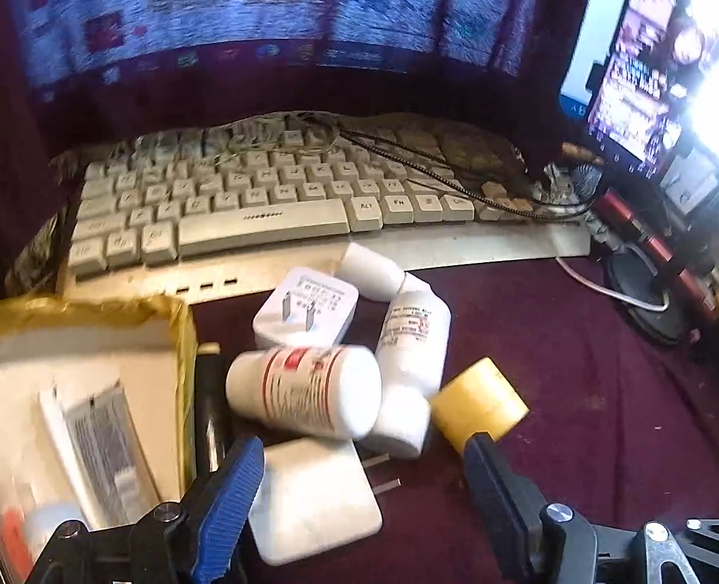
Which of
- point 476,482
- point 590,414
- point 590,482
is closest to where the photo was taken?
point 476,482

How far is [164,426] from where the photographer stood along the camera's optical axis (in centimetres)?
14.5

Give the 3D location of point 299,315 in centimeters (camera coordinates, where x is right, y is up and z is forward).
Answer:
(-2.8, -1.1, 17.2)

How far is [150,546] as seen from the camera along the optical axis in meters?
0.054

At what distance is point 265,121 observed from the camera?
0.790 feet

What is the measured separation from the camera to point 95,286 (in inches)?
7.08

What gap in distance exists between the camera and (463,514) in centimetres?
14.2

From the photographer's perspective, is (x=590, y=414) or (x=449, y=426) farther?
(x=590, y=414)

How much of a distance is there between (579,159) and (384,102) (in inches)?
10.09

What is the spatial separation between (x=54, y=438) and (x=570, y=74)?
1.285 feet

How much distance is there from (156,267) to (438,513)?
205mm

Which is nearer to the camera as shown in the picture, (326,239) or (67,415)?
(67,415)

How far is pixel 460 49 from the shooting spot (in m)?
0.238

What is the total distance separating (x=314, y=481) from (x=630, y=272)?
326 millimetres

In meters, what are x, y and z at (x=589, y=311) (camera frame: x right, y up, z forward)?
(0.181, -0.010, 0.247)

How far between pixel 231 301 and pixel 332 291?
6.0cm

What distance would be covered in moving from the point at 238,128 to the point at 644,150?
0.966ft

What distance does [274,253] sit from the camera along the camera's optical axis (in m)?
0.220

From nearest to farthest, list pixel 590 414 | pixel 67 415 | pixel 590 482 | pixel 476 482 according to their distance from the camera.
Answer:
1. pixel 476 482
2. pixel 67 415
3. pixel 590 482
4. pixel 590 414

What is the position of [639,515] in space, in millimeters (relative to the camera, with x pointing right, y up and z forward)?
(177, -130, 143)

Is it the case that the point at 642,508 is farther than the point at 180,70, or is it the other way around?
the point at 180,70

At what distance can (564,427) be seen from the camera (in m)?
0.179

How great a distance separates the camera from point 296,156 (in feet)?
0.814
